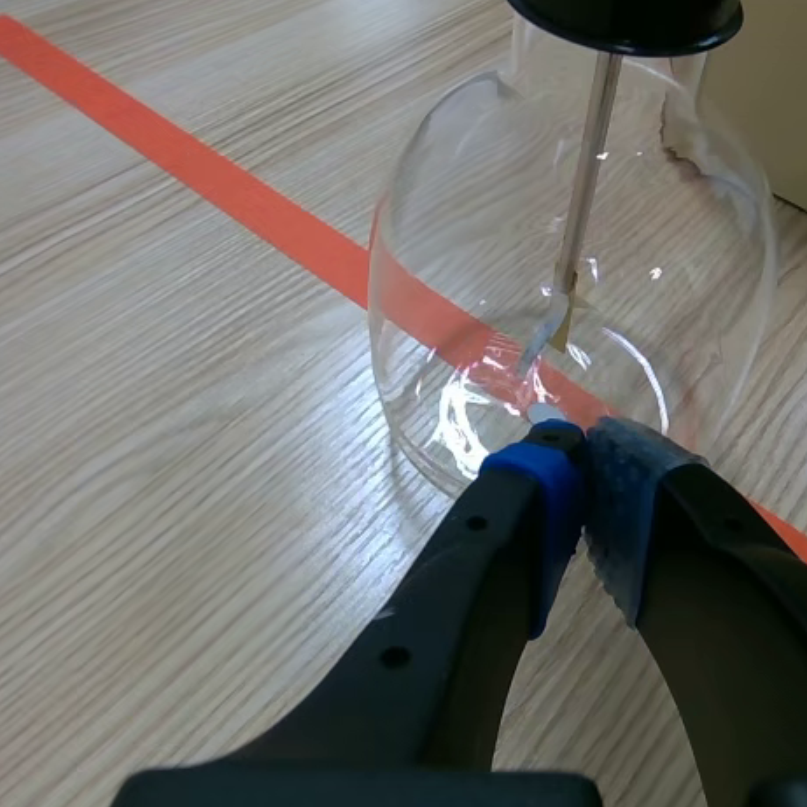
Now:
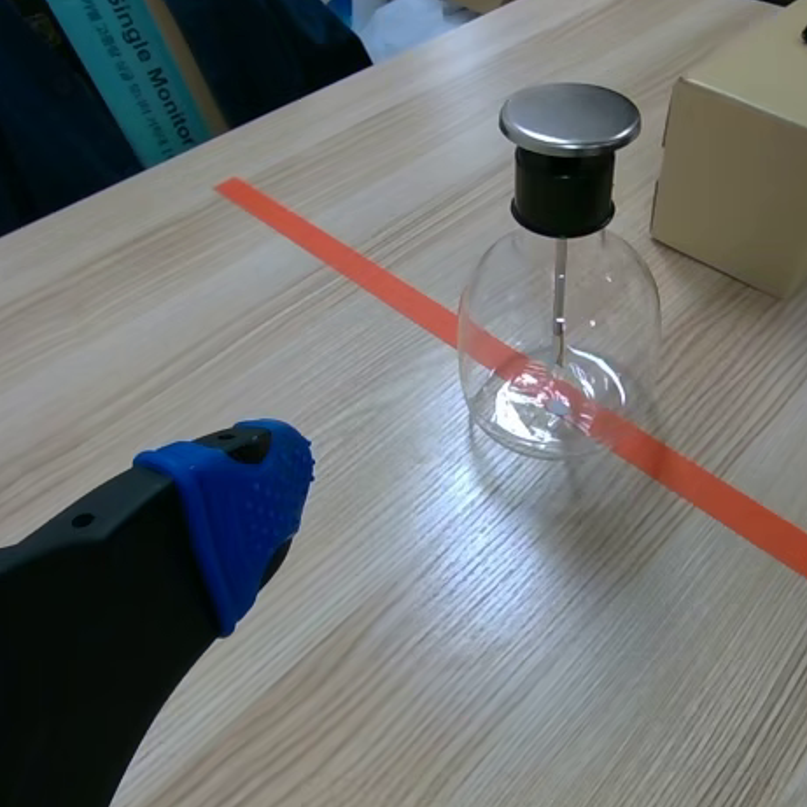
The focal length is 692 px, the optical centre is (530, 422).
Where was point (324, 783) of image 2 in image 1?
out of view
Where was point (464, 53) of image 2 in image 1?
out of view
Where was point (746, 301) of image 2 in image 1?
out of view
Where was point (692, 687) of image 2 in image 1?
out of view
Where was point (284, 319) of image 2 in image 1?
[61, 248]
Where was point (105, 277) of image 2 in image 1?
out of view
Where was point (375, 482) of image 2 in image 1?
[208, 569]
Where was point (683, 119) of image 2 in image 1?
out of view
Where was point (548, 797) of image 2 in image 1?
out of view
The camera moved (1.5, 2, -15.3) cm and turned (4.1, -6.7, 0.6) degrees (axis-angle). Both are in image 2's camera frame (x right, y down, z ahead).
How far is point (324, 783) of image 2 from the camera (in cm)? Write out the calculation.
In image 1: out of view, so can't triangulate
Depth by eye ≈ 24.5 cm
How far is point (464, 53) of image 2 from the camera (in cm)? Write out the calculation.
In image 1: out of view, so can't triangulate
Depth by eye ≈ 61.6 cm
